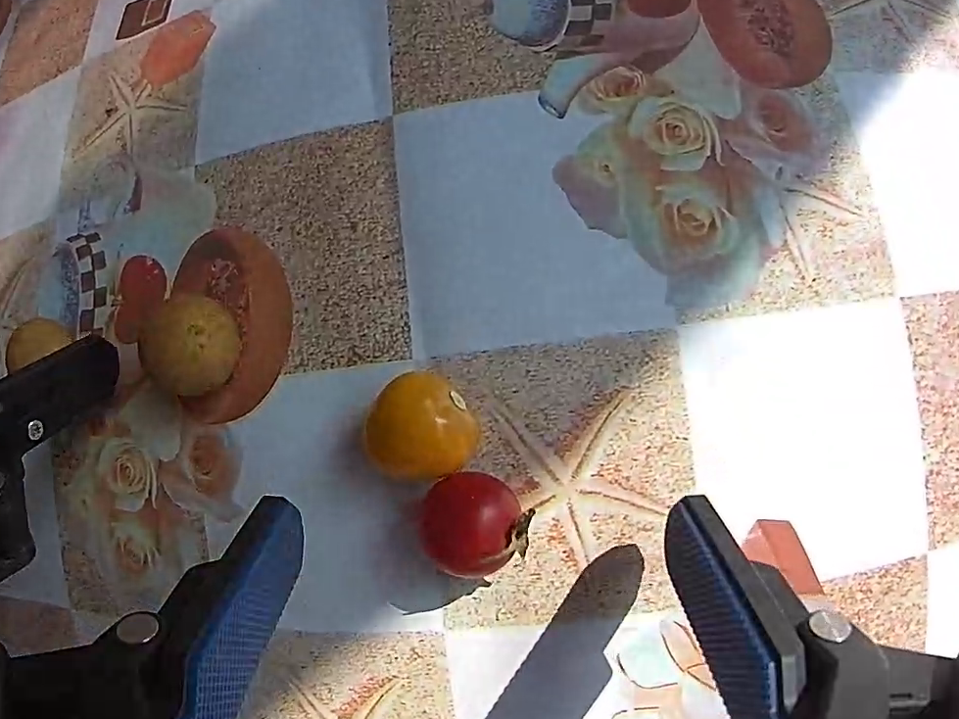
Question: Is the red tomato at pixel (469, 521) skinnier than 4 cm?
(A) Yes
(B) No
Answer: (A) Yes

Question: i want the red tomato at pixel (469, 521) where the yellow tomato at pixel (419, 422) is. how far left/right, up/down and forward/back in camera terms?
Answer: 1.0 cm to the left; 2.0 cm up; 0.4 cm forward.

